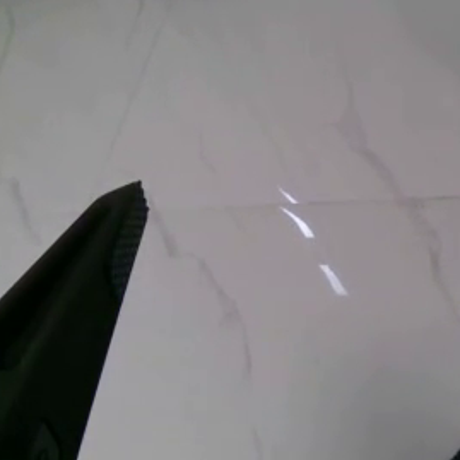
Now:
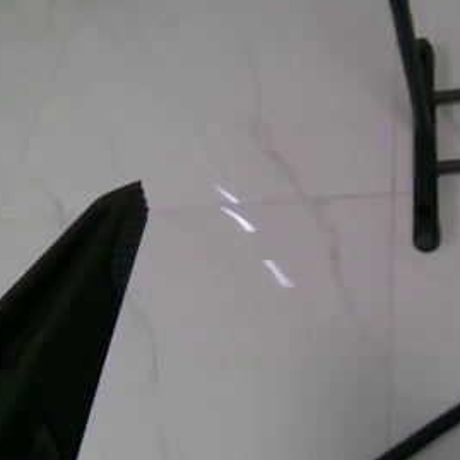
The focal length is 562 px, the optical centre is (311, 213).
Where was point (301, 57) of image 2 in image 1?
[394, 58]
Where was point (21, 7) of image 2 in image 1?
[110, 8]
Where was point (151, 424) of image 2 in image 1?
[245, 421]
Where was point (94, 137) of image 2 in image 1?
[184, 134]
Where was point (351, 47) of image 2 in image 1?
[446, 48]
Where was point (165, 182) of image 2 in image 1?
[256, 179]
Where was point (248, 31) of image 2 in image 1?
[339, 32]
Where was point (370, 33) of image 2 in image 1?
out of view
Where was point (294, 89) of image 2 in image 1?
[388, 90]
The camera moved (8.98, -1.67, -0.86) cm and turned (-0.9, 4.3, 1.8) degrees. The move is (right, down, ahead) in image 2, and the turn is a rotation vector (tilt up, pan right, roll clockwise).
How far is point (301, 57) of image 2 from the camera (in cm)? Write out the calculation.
Same point in image 1: (394, 58)
Lens distortion: small
Without the rotation = (394, 58) rotated by (0.9, -4.3, -1.8) degrees = (347, 48)
Shift in x = 347 - 301 = 46 px
Pixels from centre = 347 - 311 = 36 px
Depth = (focal length * move right - pixels from centre * move ahead) / shift = (562 * 8.98 - 36 * (-0.86)) / 46 = (5046.76 - (-30.96)) / 46 = 5077.72 / 46 = 110.4 cm
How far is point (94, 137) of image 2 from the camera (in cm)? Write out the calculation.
Same point in image 1: (184, 134)
Lens distortion: small
Without the rotation = (184, 134) rotated by (0.9, -4.3, -1.8) degrees = (136, 128)
Shift in x = 136 - 94 = 42 px
Pixels from centre = 136 - 311 = -175 px
Depth = (focal length * move right - pixels from centre * move ahead) / shift = (562 * 8.98 - (-175) * (-0.86)) / 42 = (5046.76 - 150.5) / 42 = 4896.26 / 42 = 116.6 cm
